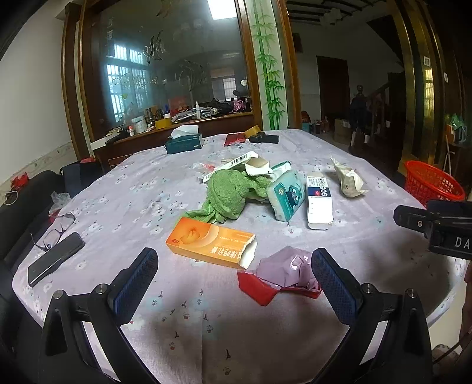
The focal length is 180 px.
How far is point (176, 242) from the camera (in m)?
0.208
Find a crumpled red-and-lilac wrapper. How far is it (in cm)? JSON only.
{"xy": [283, 275], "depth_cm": 13.9}
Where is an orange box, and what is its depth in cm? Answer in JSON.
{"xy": [211, 247], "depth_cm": 19.7}
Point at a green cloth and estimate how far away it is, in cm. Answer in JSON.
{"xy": [229, 193], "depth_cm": 24.8}
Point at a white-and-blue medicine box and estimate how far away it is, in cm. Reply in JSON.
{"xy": [319, 204], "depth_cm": 22.5}
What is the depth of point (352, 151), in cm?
258.0
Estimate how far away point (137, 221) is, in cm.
30.1
